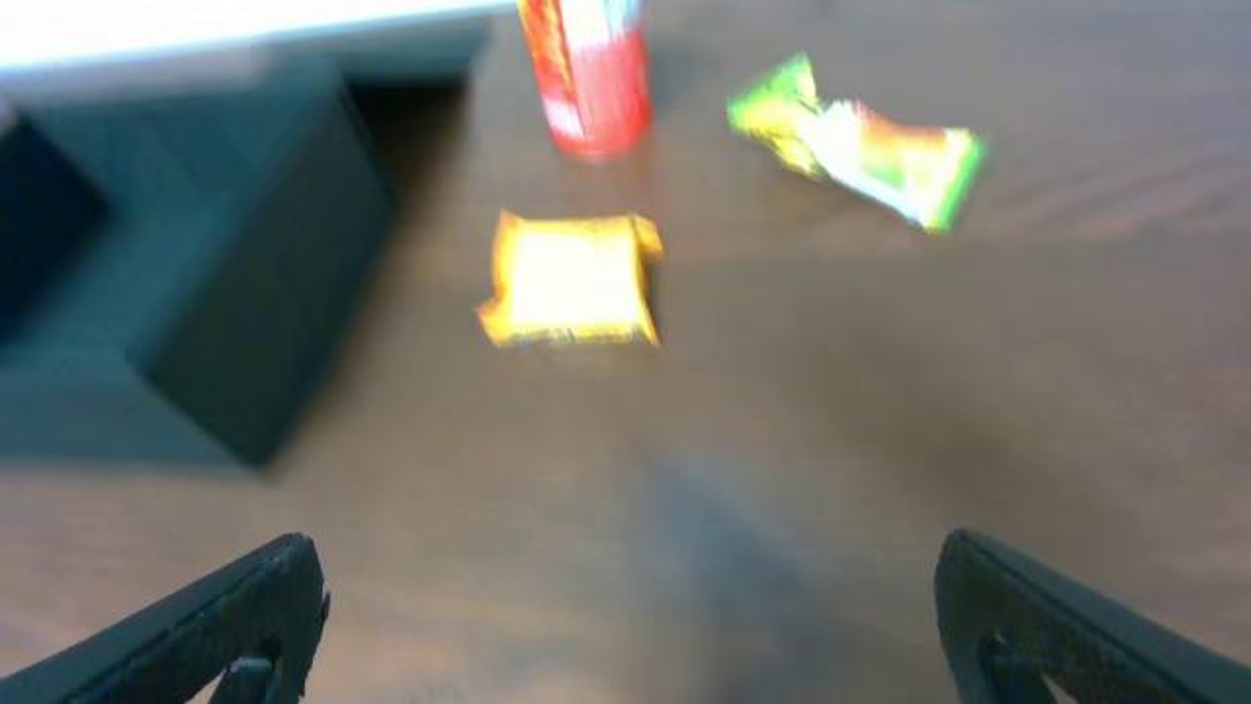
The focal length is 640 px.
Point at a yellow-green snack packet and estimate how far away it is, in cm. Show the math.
Position in the image: (778, 104)
Endpoints: (730, 118), (812, 116)
Span in the image = √((812 - 730)² + (118 - 116)²) = 82 px
Actual span ≈ 4.4 cm
Distance = focal length · actual span / span in the image = 640 · 4.4 / 82 = 34.3 cm
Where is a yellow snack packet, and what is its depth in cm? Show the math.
Position in the image: (571, 276)
Endpoints: (496, 278), (644, 282)
Span in the image = √((644 - 496)² + (282 - 278)²) = 148 px
Actual span ≈ 6.9 cm
Distance = focal length · actual span / span in the image = 640 · 6.9 / 148 = 29.8 cm
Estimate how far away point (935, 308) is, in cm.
27.6
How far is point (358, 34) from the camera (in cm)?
53.3
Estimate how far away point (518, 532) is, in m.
0.234
